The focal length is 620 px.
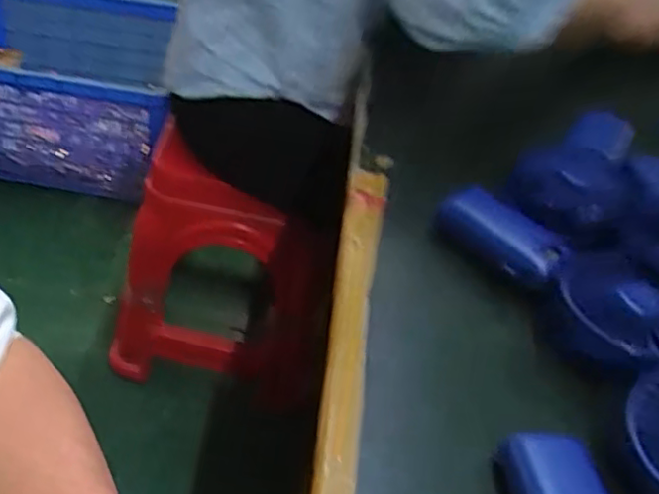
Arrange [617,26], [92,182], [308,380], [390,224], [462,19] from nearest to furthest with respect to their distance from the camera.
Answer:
[390,224], [462,19], [617,26], [308,380], [92,182]

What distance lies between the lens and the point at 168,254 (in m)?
1.004

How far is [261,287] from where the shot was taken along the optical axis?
132.2 centimetres

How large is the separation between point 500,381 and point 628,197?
181 millimetres

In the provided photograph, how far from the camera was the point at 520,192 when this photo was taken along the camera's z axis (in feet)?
1.704

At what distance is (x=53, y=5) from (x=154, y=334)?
875 mm

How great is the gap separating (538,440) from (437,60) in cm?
46.5

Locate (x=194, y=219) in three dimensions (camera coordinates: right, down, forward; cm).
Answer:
(-20.5, -4.1, 92.8)

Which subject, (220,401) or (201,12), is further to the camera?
(220,401)

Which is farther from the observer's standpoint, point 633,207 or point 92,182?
point 92,182

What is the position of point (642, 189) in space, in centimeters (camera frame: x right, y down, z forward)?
(21.4, -3.5, 53.0)

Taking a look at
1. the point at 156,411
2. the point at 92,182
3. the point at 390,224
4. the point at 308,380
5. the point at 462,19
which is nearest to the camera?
the point at 390,224

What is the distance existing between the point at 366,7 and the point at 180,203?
0.378m

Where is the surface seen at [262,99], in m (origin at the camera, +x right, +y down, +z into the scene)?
(-0.088, -0.172, 0.780)

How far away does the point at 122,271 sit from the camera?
1281 mm

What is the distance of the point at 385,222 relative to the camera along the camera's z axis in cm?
51.4

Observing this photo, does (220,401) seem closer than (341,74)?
No

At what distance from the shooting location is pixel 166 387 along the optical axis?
1.099m

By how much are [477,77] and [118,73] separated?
1.061 m

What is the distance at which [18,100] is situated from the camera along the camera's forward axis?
135.2 centimetres

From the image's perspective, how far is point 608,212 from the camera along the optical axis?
0.512 metres

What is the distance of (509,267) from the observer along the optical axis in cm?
47.8

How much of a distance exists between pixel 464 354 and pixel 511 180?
0.160 m
